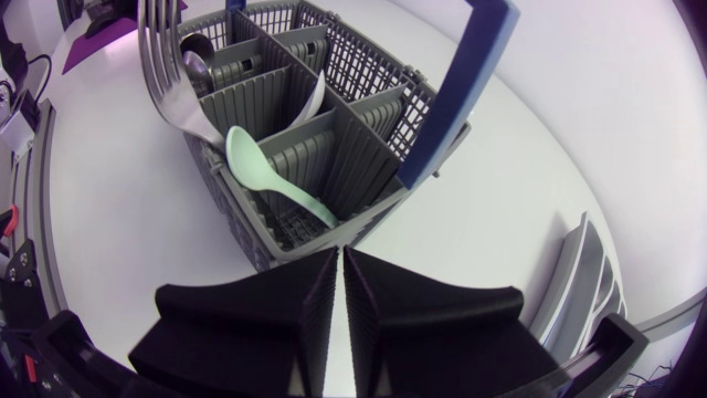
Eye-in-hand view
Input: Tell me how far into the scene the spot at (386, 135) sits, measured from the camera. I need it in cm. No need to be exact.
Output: 20 cm.
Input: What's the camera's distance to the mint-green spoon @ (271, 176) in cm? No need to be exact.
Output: 13 cm.
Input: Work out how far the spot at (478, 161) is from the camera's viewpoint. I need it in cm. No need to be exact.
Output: 32 cm.
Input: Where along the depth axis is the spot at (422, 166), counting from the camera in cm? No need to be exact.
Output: 11 cm.
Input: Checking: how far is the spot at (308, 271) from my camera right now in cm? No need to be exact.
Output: 8 cm.
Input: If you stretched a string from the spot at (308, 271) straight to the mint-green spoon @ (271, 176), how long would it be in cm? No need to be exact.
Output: 7 cm.
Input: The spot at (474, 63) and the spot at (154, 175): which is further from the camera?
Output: The spot at (154, 175).
